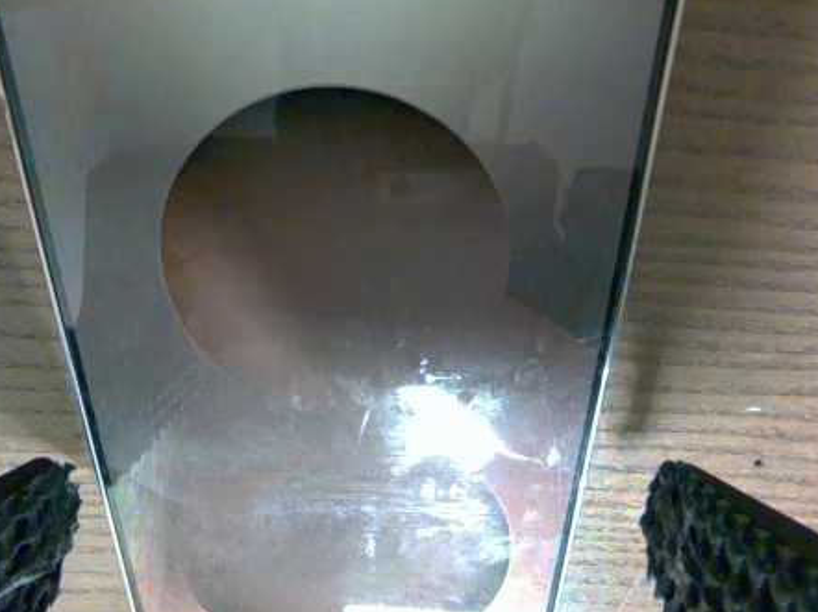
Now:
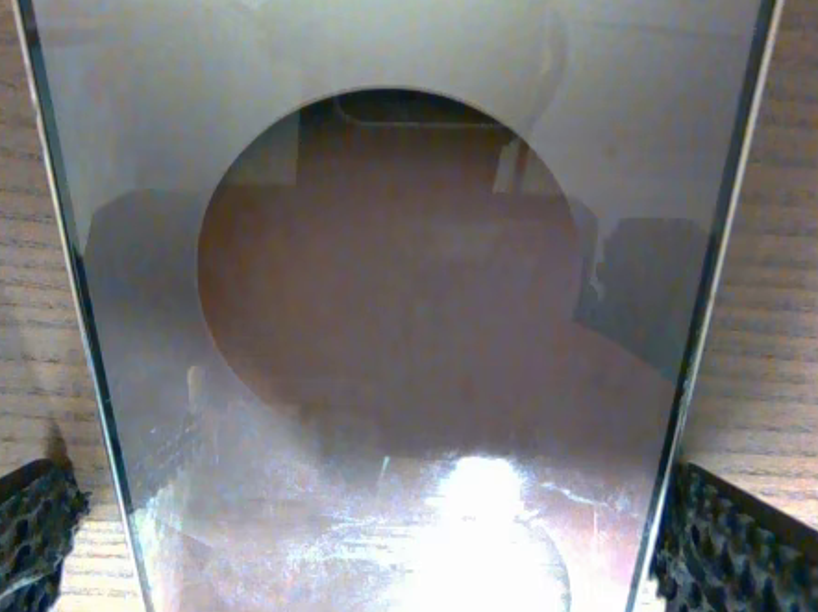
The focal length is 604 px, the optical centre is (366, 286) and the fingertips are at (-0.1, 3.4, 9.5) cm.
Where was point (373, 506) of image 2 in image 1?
[329, 464]
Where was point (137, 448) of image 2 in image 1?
[114, 415]
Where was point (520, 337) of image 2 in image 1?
[457, 310]
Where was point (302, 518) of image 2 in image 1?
[265, 477]
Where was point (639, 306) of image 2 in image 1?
[563, 281]
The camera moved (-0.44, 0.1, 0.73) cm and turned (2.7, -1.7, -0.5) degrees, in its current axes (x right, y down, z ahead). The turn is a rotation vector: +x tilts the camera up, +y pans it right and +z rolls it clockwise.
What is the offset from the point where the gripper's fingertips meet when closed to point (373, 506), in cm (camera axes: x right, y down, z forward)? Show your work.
Same point in image 1: (329, 464)
Lens distortion: small
Without the rotation = (329, 464) rotated by (-2.7, 1.7, 0.5) degrees = (345, 495)
Disparity in x = 345 − 373 = -28 px
Pixels from centre = 345 − 366 = -21 px
Depth = (focal length × move right − pixels from centre × move ahead) ÷ disparity = (604 × (-0.44) − (-21) × 0.73) ÷ (-28) = (-265.76 − (-15.33)) ÷ (-28) = -250.43 ÷ (-28) = 8.9 cm
Right of the camera = (x − centre x) × depth ÷ focal length = (373 − 366) × 8.9 ÷ 604 = 0.1 cm
Down from the camera = (y − centre y) × depth ÷ focal length = (506 − 286) × 8.9 ÷ 604 = 3.2 cm
Offset = (right, down, depth) − fingertips = (0.1, 3.2, 8.9) − (-0.1, 3.4, 9.5) = (0.2, -0.2, -0.6) cm
Between the fingers? yes
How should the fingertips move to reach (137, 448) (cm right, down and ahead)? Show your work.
Same point in image 1: (114, 415)
Lens distortion: small
Without the rotation = (114, 415) rotated by (-2.7, 1.7, 0.5) degrees = (131, 441)
Disparity in y = 441 − 448 = -7 px, too small to triangulate
Estimated depth ≈ 9.3 cm
Right of the camera = (x − centre x) × depth ÷ focal length = (137 − 366) × 9.3 ÷ 604 = -3.5 cm
Down from the camera = (y − centre y) × depth ÷ focal length = (448 − 286) × 9.3 ÷ 604 = 2.5 cm
Offset = (right, down, depth) − fingertips = (-3.5, 2.5, 9.3) − (-0.1, 3.4, 9.5) = (-3.4, -0.9, -0.2) cm
Between the fingers? maybe
